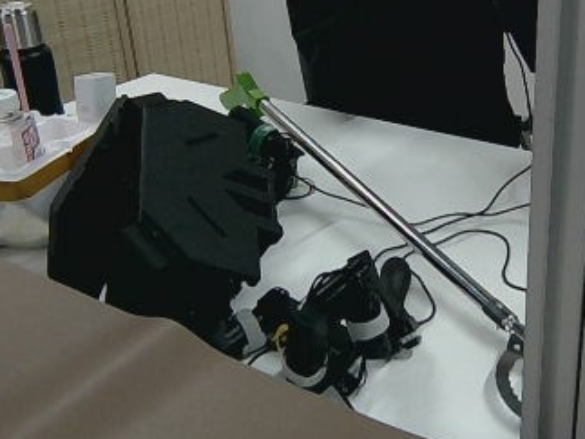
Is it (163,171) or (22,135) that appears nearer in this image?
(163,171)

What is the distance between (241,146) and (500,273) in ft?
1.055

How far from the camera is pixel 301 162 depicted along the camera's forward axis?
3.966 ft

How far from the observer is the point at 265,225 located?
0.864 meters

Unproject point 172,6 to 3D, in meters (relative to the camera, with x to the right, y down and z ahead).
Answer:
(-0.334, -0.601, 2.400)

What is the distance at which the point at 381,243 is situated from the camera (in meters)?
0.993

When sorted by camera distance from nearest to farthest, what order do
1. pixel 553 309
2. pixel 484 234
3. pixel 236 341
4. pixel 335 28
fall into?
pixel 553 309 → pixel 236 341 → pixel 484 234 → pixel 335 28

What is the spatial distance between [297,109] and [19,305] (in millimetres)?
766

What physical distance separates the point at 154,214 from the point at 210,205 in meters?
0.068

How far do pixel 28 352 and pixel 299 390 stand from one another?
226 mm

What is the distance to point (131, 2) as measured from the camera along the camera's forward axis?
2289 millimetres

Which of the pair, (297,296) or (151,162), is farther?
(297,296)

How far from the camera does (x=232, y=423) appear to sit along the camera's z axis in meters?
0.587

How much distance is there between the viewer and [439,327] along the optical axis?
832 millimetres

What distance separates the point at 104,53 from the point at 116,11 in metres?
0.116

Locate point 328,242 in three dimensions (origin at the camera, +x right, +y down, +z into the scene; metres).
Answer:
(0.044, 0.027, 1.010)

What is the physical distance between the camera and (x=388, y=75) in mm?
1381

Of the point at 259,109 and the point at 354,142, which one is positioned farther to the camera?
the point at 354,142

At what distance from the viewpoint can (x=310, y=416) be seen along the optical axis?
581mm

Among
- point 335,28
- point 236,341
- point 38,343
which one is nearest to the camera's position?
point 38,343

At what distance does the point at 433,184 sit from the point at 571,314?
2.439ft

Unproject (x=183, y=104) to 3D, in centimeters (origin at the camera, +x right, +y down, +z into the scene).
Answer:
(-11.8, -12.7, 94.2)

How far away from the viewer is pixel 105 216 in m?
0.856
